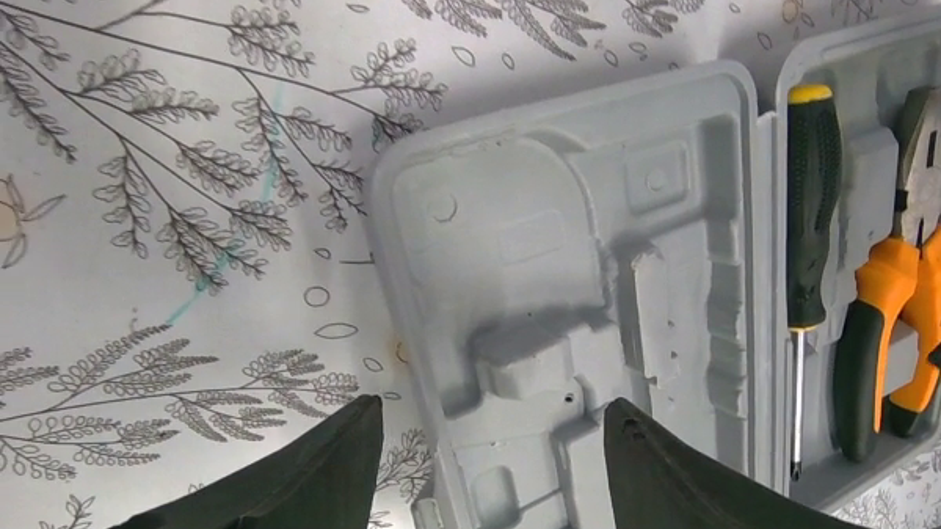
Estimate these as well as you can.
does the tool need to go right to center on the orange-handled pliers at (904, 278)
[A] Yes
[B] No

A

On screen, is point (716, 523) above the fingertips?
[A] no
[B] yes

A

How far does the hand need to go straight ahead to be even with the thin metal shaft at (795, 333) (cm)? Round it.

7 cm.

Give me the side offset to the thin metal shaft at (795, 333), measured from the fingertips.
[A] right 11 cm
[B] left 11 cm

A

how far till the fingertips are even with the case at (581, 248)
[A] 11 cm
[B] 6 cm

B

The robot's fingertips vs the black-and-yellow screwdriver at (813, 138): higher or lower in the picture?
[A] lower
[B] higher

A

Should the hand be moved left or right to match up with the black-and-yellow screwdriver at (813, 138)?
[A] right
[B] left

A

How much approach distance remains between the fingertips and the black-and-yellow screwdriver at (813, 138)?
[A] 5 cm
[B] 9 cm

B

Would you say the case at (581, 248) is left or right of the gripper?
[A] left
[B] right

B

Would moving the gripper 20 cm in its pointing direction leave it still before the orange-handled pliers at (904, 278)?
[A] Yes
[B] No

B

